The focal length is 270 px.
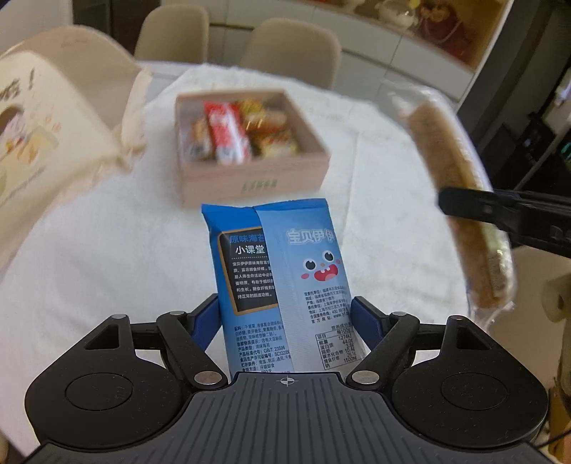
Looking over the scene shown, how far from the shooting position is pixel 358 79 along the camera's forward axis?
3.753 ft

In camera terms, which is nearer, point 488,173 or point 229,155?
point 229,155

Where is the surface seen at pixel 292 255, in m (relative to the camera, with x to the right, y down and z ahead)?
(0.003, 0.011, 0.145)

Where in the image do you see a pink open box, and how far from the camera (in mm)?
[250,178], 333 mm

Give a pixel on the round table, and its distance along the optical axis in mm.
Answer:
[89,257], 266 mm

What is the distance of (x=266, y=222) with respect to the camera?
0.488ft

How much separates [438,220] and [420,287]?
159 millimetres

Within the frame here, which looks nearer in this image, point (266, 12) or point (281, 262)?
point (281, 262)

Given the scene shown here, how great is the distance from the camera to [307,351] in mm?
127

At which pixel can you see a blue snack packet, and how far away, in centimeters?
(278, 271), 13.9 centimeters

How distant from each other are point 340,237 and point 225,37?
51.91 inches

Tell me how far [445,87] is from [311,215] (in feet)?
4.530

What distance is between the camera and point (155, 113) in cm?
44.1

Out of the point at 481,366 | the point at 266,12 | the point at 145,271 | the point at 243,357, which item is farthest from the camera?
the point at 266,12

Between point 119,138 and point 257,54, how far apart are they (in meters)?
0.796

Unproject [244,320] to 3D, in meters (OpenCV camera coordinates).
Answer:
(-0.021, 0.041, 0.125)

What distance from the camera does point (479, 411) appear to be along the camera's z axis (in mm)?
39

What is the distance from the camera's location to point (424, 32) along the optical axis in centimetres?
99.3

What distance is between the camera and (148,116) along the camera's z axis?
431 millimetres

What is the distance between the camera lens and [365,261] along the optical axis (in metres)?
0.344
